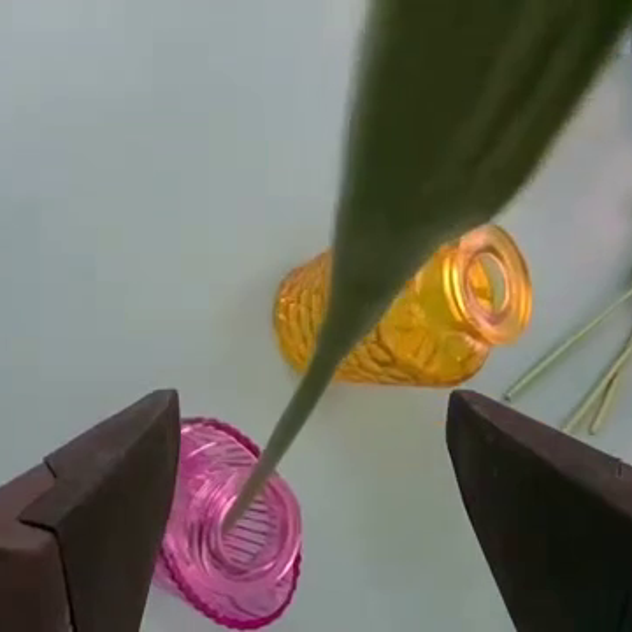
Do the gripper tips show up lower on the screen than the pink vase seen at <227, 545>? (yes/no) No.
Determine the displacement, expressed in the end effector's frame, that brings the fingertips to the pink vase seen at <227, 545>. Left: 2.3 cm, down: 6.5 cm and forward: 4.0 cm.
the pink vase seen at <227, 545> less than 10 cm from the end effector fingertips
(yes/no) Yes.
